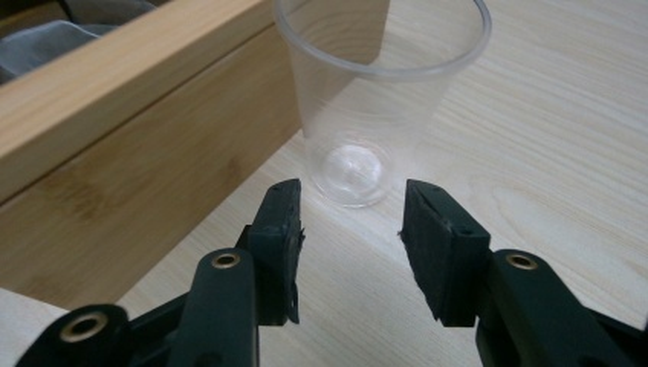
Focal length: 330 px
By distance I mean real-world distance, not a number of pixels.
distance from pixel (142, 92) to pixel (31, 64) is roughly 2.0 in
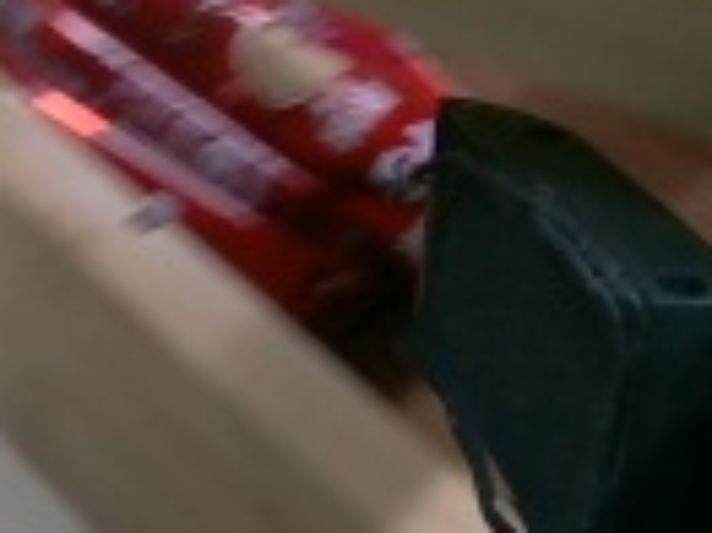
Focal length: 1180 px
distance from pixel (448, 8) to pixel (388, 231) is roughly 2.7 in
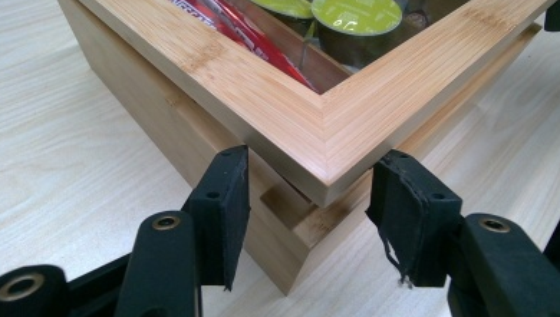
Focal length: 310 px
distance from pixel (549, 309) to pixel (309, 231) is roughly 2.2 in
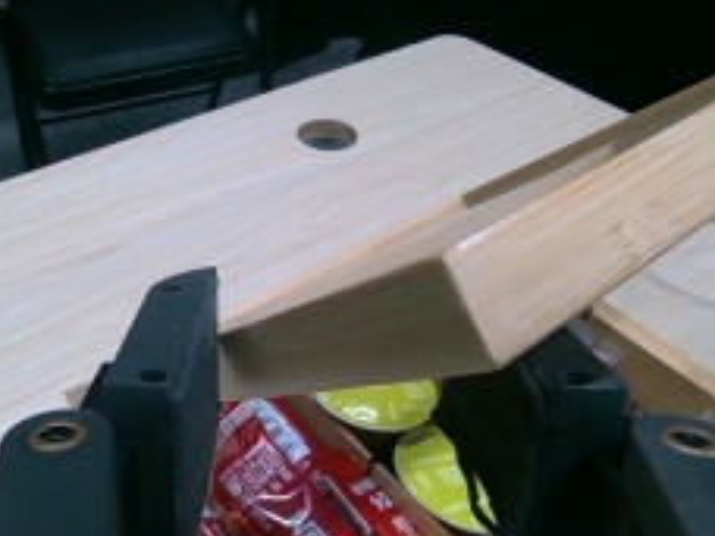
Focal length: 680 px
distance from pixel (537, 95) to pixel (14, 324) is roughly 19.6 in
